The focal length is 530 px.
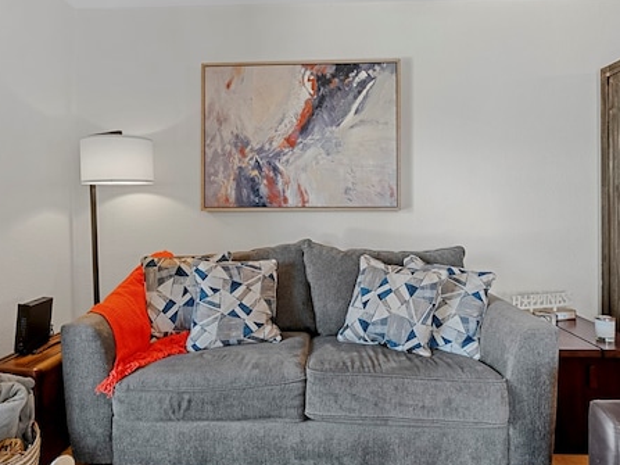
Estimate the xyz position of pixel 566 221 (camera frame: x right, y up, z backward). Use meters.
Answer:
(1.53, 0.07, -3.17)

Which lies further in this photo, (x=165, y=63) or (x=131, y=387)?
(x=165, y=63)

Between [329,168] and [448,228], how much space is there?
31.7 inches

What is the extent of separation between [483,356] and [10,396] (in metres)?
1.89

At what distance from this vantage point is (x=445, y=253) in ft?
9.12

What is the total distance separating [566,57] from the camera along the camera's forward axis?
312 centimetres

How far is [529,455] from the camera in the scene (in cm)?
212

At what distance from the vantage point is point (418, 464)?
214cm

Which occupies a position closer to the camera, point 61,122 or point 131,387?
point 131,387

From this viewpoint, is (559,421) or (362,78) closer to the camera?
(559,421)

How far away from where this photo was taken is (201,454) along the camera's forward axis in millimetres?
2156

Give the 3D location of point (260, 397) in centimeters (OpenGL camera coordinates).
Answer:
(-20, -66, -214)

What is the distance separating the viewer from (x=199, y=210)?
3.24 metres

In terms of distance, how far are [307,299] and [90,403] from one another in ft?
3.69

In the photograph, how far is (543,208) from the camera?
3170 mm

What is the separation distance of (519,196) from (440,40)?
3.43ft

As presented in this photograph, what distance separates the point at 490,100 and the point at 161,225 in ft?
7.01

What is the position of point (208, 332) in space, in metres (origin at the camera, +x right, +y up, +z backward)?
(-0.47, -0.46, -2.43)

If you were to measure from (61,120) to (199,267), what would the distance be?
4.45ft

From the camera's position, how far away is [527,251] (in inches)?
125

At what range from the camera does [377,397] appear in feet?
6.96
